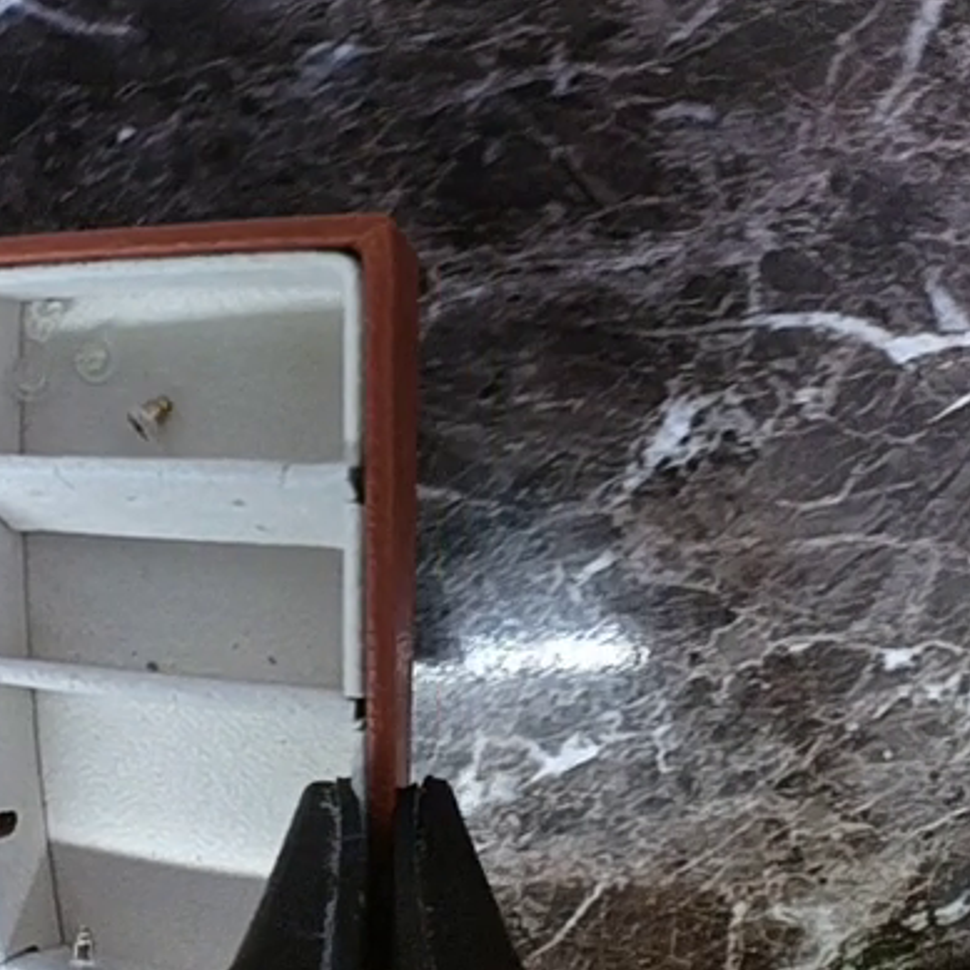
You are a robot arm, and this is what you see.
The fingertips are one hundred seventeen millimetres off the counter.
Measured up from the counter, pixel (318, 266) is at one hundred twelve millimetres.
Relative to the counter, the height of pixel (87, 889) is one hundred fourteen millimetres.
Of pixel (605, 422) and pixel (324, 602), pixel (605, 422) is lower.
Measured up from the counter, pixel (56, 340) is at one hundred five millimetres.
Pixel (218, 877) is one hundred thirteen millimetres above the counter.
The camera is two hundred four millimetres above the counter.
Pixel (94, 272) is one hundred twelve millimetres above the counter.
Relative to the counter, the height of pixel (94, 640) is one hundred six millimetres.
